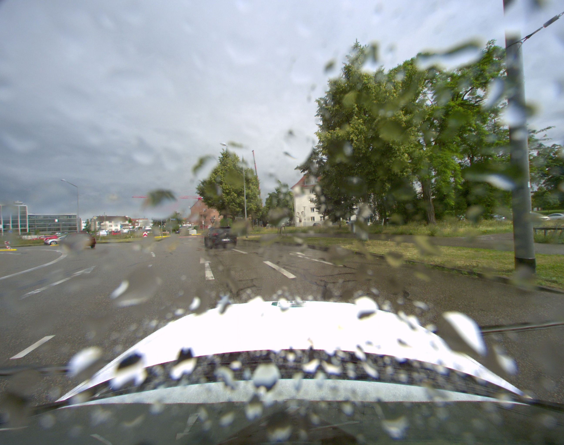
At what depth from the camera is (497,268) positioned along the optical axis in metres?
5.67

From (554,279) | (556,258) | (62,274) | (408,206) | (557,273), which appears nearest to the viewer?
(554,279)

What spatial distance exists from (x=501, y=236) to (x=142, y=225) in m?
37.7

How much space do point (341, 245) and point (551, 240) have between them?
9731 mm

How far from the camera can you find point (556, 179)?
44.4 meters

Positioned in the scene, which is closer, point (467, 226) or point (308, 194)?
point (467, 226)

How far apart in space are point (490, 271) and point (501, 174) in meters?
21.9

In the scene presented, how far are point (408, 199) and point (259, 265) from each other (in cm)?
2508

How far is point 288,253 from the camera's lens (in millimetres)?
10814

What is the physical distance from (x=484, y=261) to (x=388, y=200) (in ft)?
65.6

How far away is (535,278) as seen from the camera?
15.4ft

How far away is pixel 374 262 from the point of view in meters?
7.57

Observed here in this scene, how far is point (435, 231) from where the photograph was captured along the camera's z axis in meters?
15.2

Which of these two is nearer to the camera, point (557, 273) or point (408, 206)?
point (557, 273)

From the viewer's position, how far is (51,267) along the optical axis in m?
9.08

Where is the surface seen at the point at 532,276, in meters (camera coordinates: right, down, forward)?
(5.68, 1.25, 4.86)

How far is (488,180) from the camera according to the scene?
20513mm

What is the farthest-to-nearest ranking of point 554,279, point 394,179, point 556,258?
point 394,179
point 556,258
point 554,279

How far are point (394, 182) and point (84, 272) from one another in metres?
14.5

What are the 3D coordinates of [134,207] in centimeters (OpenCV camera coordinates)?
(-2110, -186, 2944)

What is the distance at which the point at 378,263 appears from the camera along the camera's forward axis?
7.49 m

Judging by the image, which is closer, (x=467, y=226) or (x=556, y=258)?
(x=556, y=258)

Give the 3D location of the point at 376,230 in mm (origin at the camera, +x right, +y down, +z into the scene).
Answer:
(8571, 884, 19865)
